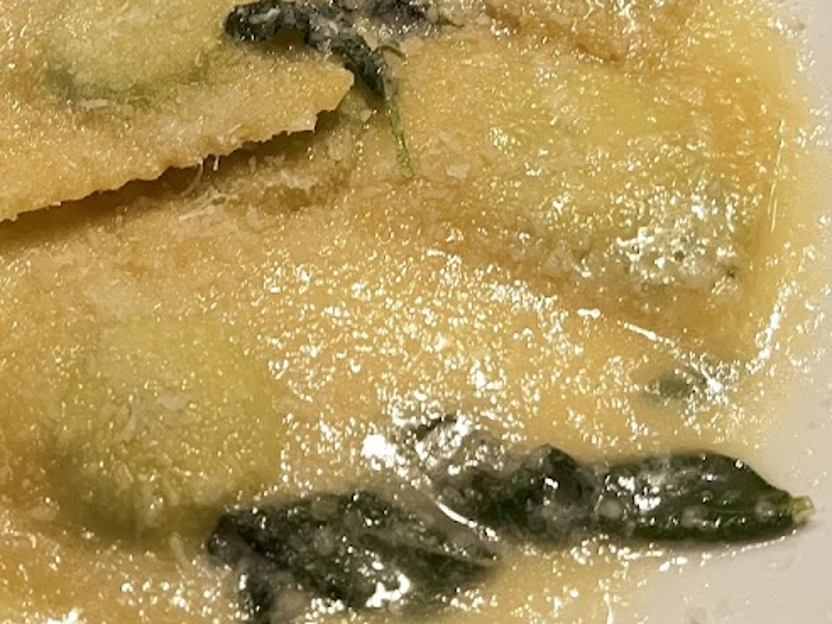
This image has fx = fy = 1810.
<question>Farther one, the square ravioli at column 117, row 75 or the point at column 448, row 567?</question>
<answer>Farther: the square ravioli at column 117, row 75</answer>
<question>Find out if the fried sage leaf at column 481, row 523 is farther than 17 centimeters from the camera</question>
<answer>Yep</answer>
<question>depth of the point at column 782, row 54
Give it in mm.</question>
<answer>Close to 299 millimeters.</answer>
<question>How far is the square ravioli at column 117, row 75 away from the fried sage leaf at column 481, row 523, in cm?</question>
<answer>roughly 9.0 centimeters</answer>
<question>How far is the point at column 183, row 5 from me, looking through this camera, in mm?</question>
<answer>290 millimeters.</answer>
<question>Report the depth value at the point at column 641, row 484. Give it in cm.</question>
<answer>Approximately 24.8 centimeters.</answer>
